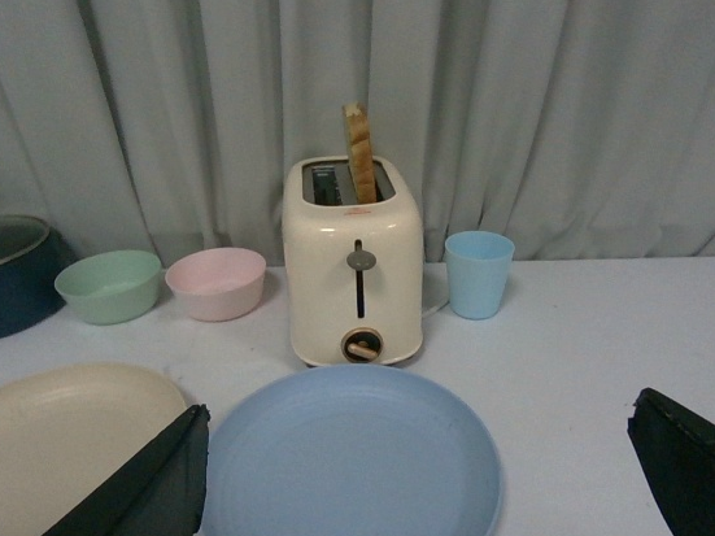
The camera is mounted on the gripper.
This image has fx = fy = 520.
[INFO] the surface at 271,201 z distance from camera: 25.4 inches
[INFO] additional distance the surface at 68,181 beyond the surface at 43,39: 3.4 inches
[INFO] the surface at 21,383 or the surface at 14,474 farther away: the surface at 21,383
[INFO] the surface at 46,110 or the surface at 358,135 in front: the surface at 358,135
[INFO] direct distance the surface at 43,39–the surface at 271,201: 11.3 inches
